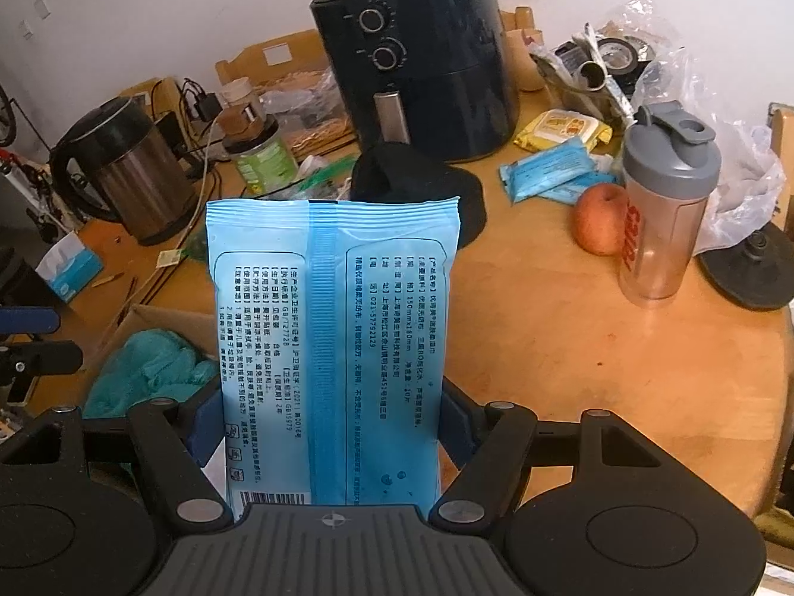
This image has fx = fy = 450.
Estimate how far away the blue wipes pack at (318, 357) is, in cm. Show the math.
Real span ≈ 6.4 cm
Endpoints: (219, 358), (444, 356)
Span in the image = √((444 - 219)² + (358 - 356)²) = 225 px
Distance = focal length · real span / span in the image = 450 · 6.4 / 225 = 12.8 cm
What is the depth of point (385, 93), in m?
0.511
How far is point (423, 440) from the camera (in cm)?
12.2
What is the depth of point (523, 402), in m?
0.349
